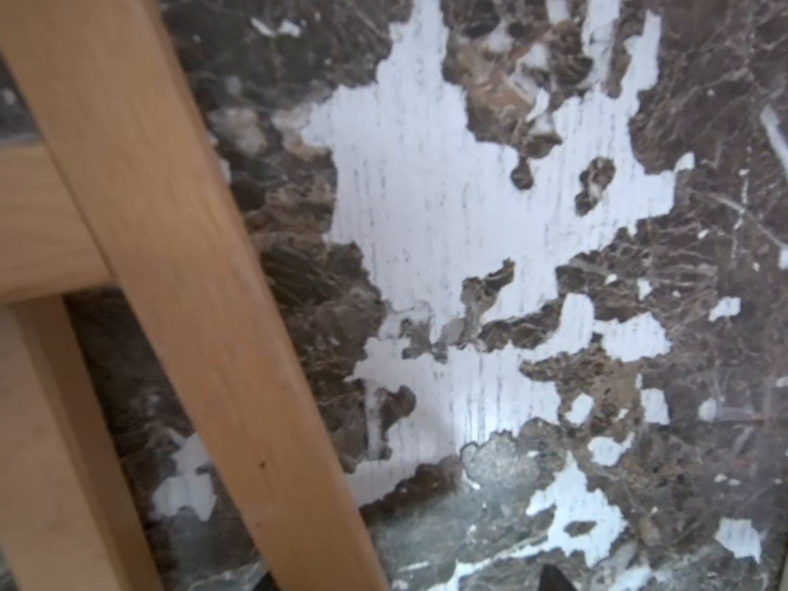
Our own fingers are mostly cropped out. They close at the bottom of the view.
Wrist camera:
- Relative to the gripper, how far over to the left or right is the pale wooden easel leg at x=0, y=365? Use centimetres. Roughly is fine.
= left by 7
